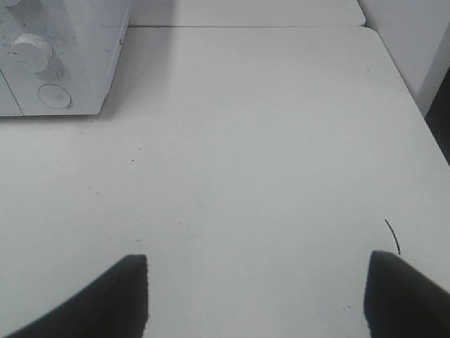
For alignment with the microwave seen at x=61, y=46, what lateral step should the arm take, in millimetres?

Left 201 millimetres.

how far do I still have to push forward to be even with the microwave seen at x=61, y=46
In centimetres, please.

35.6 centimetres.

